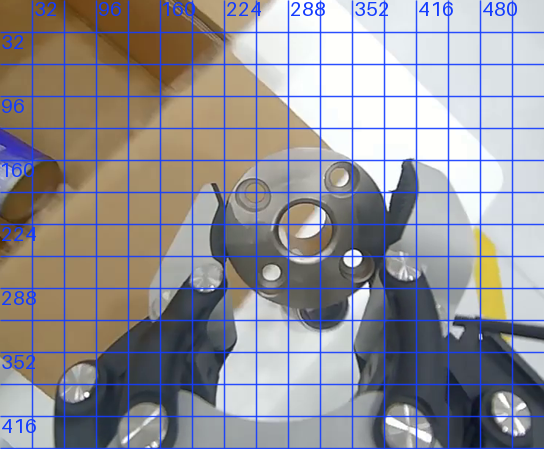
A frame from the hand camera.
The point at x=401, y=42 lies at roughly 1.241 meters from the camera.
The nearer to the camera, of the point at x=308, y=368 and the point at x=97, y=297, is the point at x=97, y=297.
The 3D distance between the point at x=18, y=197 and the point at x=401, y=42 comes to 1.351 meters.
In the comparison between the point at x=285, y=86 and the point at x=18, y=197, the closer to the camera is the point at x=18, y=197.
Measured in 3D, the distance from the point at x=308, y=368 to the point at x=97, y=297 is 0.248 meters.
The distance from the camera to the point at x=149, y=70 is 0.370 meters.
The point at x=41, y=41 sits 0.359 meters from the camera.
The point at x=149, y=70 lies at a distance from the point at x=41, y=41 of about 0.118 meters.
